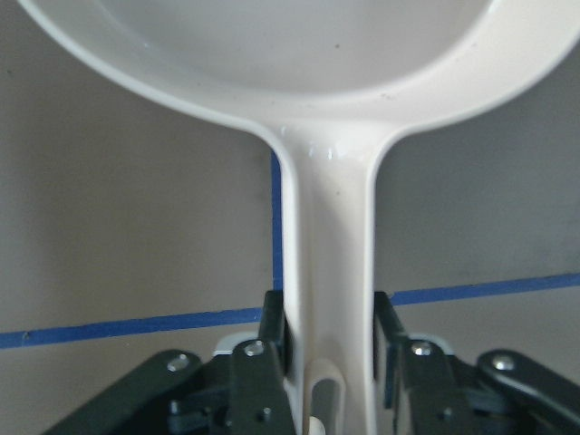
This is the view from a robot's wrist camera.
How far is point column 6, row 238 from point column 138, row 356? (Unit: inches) 3 inches
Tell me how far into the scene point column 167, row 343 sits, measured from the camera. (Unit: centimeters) 23 centimeters
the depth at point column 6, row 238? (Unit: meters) 0.20 meters
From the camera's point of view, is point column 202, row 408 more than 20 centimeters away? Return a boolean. false
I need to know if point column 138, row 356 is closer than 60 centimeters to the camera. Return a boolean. true
